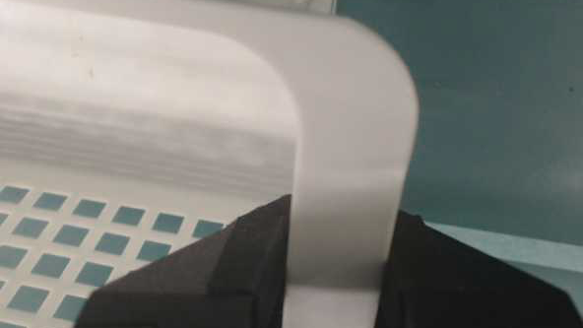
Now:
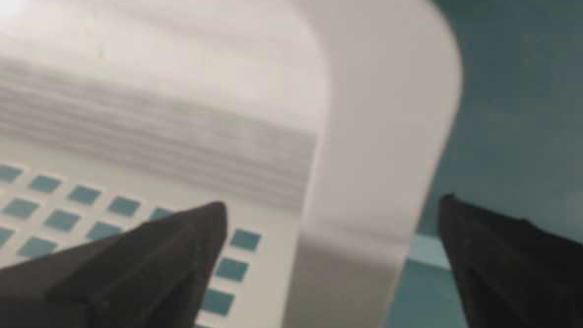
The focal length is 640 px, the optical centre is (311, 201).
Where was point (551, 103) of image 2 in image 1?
[515, 79]
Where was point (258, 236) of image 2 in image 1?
hidden
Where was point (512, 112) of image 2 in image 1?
[478, 91]
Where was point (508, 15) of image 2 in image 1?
out of view
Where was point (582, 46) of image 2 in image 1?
[538, 22]
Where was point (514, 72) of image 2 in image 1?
[477, 52]
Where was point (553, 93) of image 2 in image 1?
[516, 69]
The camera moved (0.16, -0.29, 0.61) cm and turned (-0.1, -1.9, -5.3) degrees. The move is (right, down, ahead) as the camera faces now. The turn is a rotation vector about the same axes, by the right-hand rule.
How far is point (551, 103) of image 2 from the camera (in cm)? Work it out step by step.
Same point in image 1: (515, 79)
Lens distortion: small
Without the rotation = (515, 79) rotated by (0.1, 1.9, 5.3) degrees = (549, 97)
Disparity in y = 97 - 103 = -6 px, too small to triangulate
Depth by eye: about 20.6 cm
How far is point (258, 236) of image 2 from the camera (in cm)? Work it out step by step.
Same point in image 1: hidden, so can't triangulate
Depth by eye: about 23.5 cm
